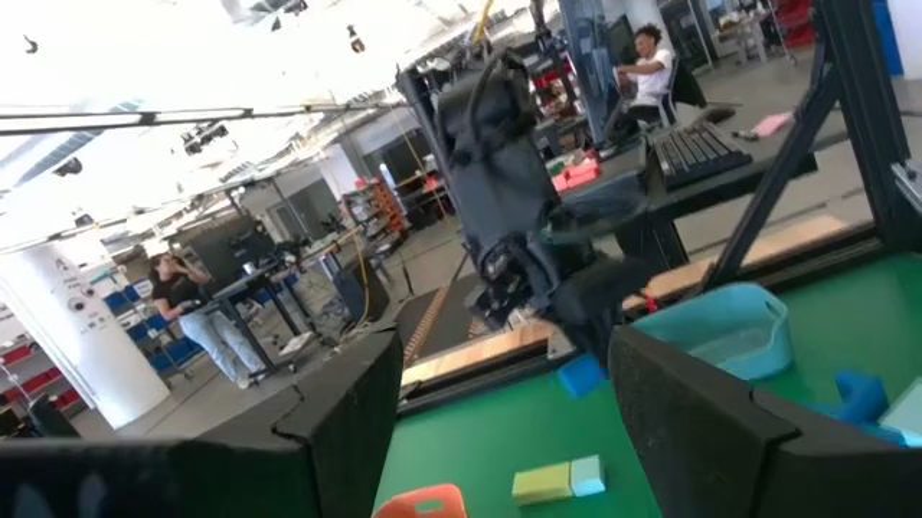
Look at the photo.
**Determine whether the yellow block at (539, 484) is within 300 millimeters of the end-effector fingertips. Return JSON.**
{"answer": false}

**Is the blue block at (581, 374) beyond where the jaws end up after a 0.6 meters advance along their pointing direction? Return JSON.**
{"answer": false}

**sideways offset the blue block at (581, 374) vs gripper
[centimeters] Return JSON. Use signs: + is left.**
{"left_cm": -9.2}

